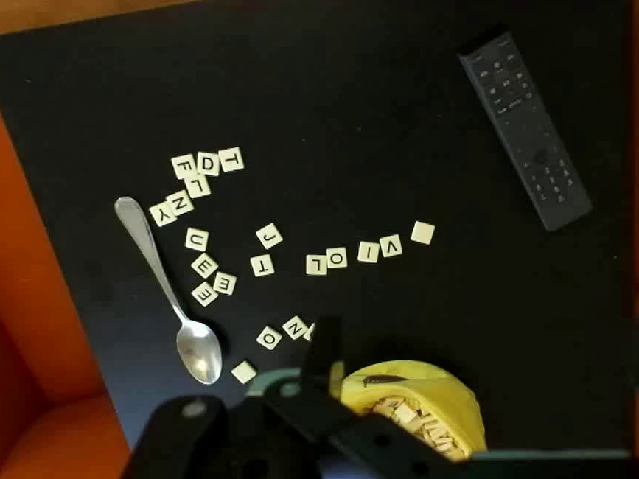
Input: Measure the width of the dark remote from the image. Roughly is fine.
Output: 45 mm
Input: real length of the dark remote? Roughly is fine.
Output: 173 mm
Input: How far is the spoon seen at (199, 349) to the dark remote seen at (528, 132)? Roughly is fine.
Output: 369 mm
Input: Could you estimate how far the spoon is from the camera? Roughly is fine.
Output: 530 mm
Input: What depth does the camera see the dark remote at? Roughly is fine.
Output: 463 mm
